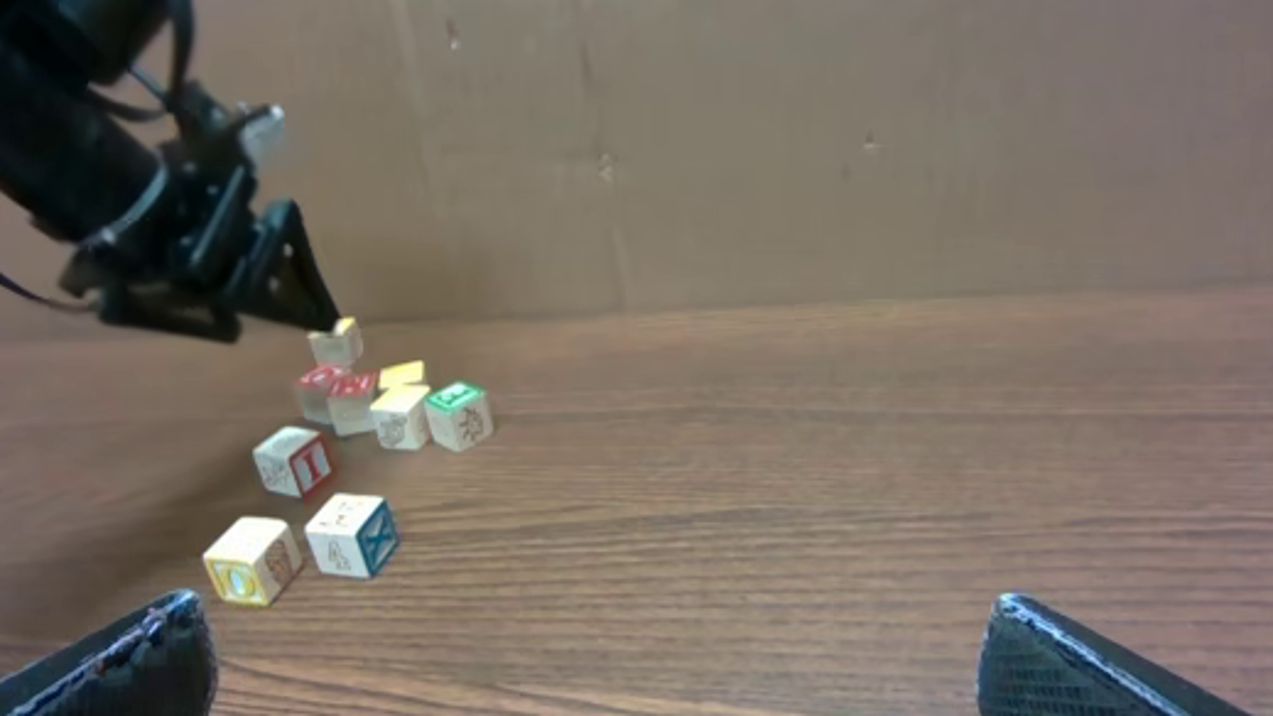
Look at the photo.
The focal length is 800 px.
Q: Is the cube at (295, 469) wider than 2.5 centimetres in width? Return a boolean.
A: True
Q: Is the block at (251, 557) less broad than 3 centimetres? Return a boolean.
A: False
